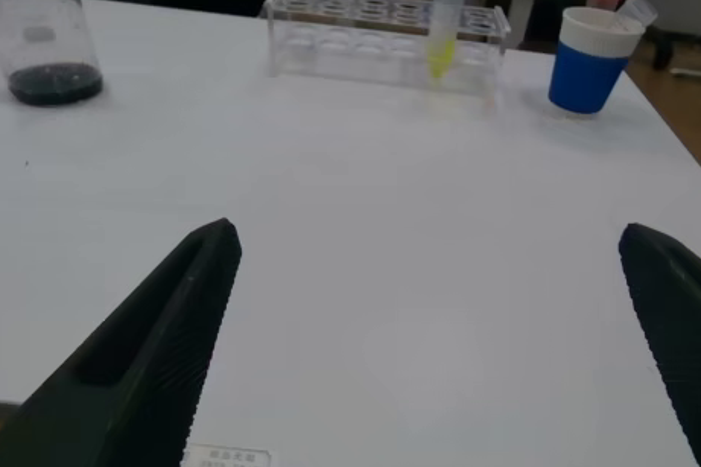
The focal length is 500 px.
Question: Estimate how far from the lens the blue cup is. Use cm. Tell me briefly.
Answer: In this image, the depth of the blue cup is roughly 45 cm.

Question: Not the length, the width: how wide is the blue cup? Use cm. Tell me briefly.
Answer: The blue cup measures 6 cm across.

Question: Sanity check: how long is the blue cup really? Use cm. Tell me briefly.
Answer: At full length, the blue cup measures close to 10 cm.

